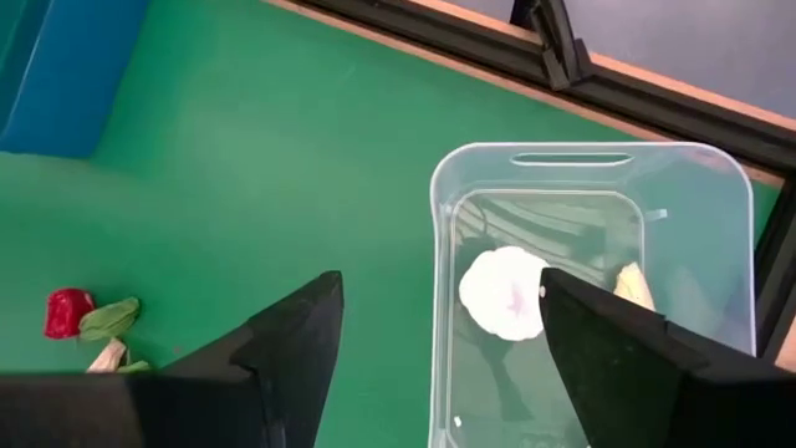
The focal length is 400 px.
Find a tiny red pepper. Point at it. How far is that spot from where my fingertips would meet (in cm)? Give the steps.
Where the fingertips would meet: at (435, 291), depth ~ 10.9 cm
Tiny red pepper: at (70, 303), depth ~ 28.4 cm
Ahead = object depth - fingertip depth = 28.4 - 10.9 = 17.5 cm
Right of the fingertips ~ -24.2 cm
Down from the fingertips ~ 3.9 cm
Straight-line distance = sqrt(ahead**2 + right**2 + down**2) = sqrt(17.5**2 + (-24.2)**2 + 3.9**2) = 30.1 cm
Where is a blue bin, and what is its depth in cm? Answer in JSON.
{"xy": [67, 37], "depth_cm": 26.2}
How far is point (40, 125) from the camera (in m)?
0.265
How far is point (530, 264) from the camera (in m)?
0.221
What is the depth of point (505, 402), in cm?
25.1
